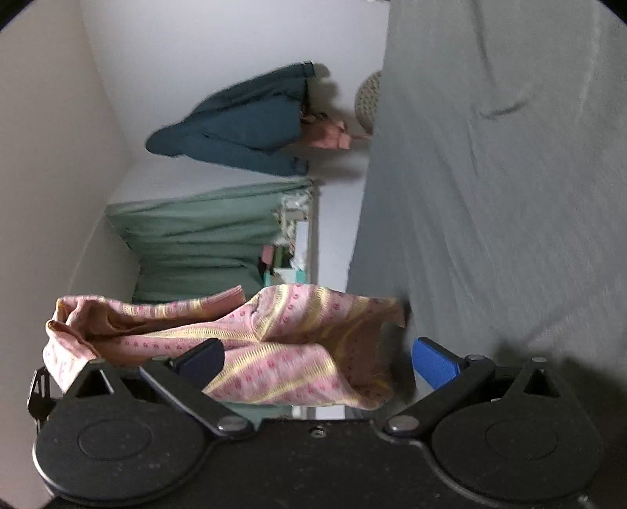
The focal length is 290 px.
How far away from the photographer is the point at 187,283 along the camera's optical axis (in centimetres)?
187.8

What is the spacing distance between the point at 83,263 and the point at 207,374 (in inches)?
83.23

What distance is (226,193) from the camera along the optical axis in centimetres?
148.6

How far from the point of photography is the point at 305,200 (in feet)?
4.71

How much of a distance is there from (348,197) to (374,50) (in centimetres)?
82.5

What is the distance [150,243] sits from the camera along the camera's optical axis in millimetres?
1789

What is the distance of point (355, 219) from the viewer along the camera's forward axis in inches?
56.24

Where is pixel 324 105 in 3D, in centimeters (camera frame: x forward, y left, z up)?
(145.9, -2.8, 93.9)

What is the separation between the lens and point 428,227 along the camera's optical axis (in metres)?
0.25

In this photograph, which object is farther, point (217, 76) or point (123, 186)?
point (123, 186)

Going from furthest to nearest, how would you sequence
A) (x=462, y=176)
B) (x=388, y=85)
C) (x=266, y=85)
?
(x=266, y=85) > (x=388, y=85) > (x=462, y=176)

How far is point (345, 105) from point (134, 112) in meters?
1.39

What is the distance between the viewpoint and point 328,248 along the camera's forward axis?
1.34 m

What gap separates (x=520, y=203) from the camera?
113mm

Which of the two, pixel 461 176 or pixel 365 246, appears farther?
pixel 365 246

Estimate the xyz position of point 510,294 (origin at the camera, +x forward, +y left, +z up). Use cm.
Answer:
(12.3, -9.6, -1.2)

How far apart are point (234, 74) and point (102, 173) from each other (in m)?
1.18

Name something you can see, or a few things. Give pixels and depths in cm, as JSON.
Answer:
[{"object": "green pleated curtain", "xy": [204, 239], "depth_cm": 169.9}, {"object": "white wall", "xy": [243, 52], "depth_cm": 116.7}]
